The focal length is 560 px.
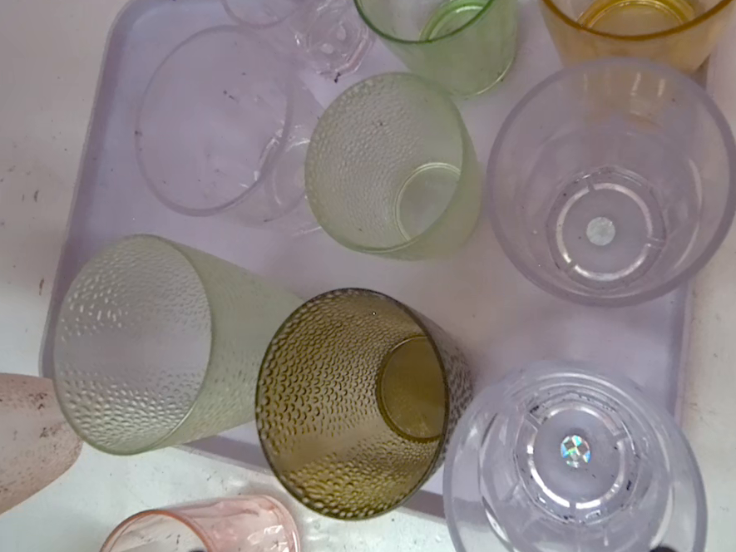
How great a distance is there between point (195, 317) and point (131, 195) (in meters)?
0.205

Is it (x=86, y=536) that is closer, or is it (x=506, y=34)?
(x=506, y=34)

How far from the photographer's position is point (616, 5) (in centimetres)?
27.4

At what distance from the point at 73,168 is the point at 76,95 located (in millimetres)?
52

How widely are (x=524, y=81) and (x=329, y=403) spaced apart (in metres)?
0.186

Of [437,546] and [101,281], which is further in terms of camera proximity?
[437,546]

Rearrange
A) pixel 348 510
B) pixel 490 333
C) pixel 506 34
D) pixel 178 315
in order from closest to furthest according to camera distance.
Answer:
pixel 348 510, pixel 178 315, pixel 506 34, pixel 490 333

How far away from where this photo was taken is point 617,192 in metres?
0.263

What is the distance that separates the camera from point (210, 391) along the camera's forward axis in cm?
21.5

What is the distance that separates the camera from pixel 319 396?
25.3cm

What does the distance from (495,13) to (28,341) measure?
36.9cm

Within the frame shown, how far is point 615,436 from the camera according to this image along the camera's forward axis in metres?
0.251

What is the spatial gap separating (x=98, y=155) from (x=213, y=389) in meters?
0.257

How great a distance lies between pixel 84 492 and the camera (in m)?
0.378

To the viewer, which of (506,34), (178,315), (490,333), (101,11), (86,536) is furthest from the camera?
(101,11)

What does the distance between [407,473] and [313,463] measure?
0.039 m

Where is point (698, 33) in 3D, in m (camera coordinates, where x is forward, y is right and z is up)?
(0.185, 0.117, 0.080)

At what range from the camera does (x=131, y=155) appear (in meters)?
0.395

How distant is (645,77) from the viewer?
18.9 cm

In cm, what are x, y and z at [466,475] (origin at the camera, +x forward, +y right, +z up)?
(20.8, 3.8, -7.0)

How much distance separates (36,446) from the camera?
289mm

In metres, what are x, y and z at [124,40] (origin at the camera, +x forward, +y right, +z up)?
(0.412, -0.170, 0.157)

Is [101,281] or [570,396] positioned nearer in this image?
[101,281]
